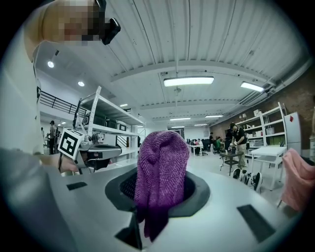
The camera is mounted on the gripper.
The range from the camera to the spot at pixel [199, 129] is twenty feet.
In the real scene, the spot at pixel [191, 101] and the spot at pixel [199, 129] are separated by thirteen feet, point to point.
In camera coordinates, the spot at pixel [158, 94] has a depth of nine feet.
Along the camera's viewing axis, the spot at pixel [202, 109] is thirteen feet out.
